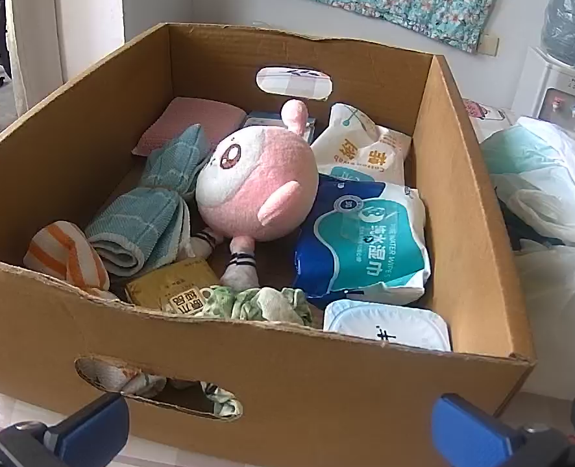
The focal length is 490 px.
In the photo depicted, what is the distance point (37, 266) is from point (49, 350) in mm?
96

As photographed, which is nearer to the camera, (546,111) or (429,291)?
(429,291)

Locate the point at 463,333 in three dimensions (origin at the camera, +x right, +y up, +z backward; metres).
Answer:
(0.082, -0.045, -0.213)

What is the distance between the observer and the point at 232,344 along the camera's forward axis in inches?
6.71

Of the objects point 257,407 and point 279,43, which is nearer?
point 257,407

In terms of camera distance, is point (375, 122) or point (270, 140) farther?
point (375, 122)

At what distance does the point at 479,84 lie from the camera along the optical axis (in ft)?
6.15

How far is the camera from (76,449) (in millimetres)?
96

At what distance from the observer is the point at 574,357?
255mm

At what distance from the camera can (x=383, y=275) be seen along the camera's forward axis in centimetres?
29.7

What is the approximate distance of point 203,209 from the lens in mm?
339

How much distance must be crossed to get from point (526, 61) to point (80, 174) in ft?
6.23

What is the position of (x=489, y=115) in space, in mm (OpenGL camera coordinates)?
(297, 181, -666)

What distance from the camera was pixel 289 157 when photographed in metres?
0.32

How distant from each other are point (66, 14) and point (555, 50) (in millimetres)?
1747

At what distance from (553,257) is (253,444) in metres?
0.22

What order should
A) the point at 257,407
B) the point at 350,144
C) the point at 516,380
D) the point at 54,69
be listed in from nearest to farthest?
the point at 516,380
the point at 257,407
the point at 350,144
the point at 54,69

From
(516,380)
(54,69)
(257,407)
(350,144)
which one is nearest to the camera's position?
(516,380)

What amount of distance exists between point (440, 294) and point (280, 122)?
0.29m

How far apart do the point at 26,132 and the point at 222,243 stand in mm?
161

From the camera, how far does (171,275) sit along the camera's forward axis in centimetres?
29.9

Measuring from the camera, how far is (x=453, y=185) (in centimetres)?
29.1

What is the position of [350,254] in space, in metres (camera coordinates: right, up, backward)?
(0.039, -0.013, -0.303)
